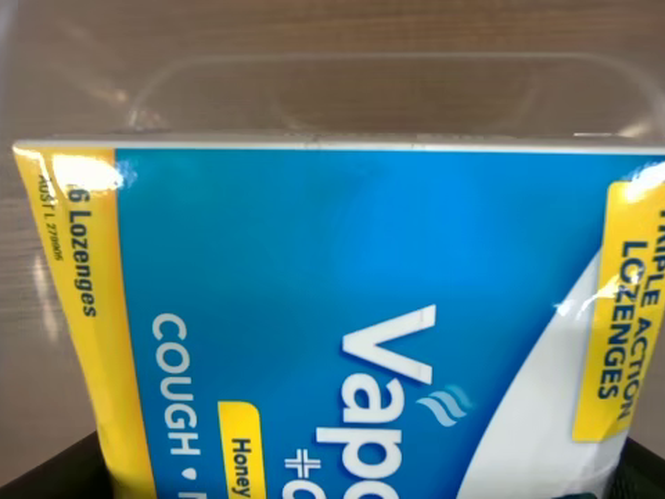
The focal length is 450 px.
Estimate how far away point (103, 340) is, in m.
0.057
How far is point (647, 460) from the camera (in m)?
0.064
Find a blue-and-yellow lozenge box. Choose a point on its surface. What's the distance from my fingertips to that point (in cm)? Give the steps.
Where the fingertips would meet: at (367, 412), depth ~ 9.5 cm
Blue-and-yellow lozenge box: at (373, 319), depth ~ 5.7 cm
Ahead = object depth - fingertip depth = 5.7 - 9.5 = -3.8 cm
Right of the fingertips ~ 0.1 cm
Down from the fingertips ~ -2.6 cm
Straight-line distance = sqrt(ahead**2 + right**2 + down**2) = sqrt((-3.8)**2 + 0.1**2 + (-2.6)**2) = 4.6 cm
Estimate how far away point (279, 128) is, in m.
0.173
